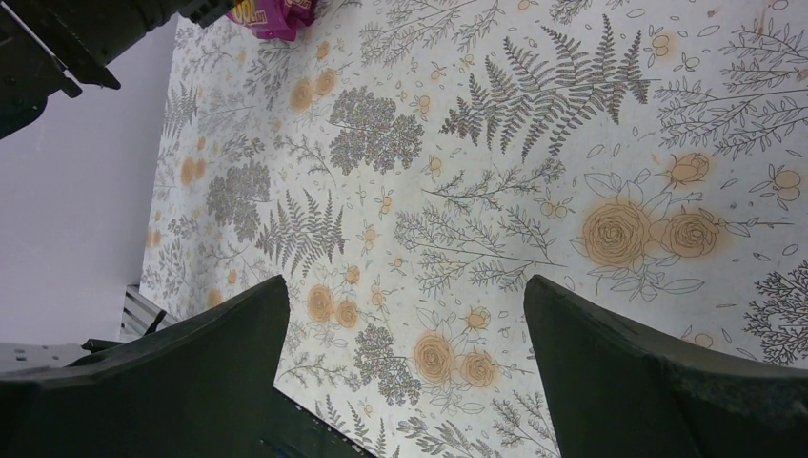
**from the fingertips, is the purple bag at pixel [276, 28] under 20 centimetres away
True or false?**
False

